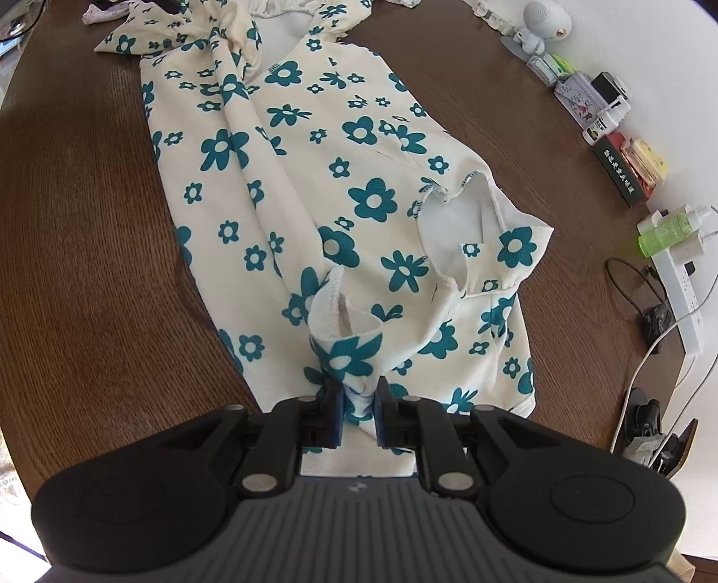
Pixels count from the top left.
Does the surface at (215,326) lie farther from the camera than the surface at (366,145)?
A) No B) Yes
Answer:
A)
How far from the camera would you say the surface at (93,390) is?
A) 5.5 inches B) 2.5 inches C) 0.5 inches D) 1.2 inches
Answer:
A)
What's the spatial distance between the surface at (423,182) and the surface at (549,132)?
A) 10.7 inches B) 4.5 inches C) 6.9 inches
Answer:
A)
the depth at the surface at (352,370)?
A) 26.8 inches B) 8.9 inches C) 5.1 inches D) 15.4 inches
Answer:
C)
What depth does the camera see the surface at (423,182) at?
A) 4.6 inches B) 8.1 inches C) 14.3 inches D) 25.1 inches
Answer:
B)
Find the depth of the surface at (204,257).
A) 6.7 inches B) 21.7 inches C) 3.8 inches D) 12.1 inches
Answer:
A)
